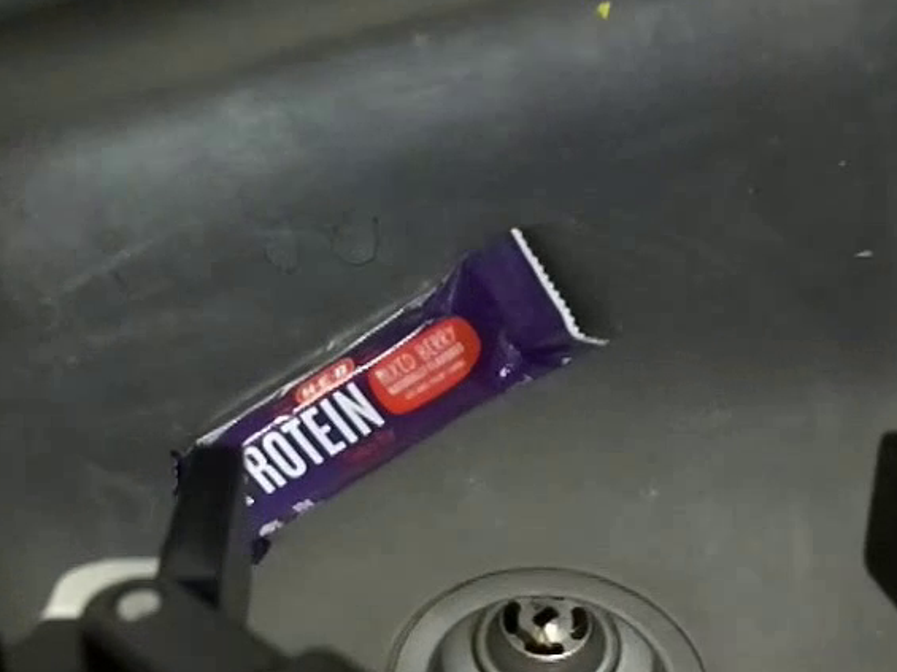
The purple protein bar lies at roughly 34 cm from the camera.
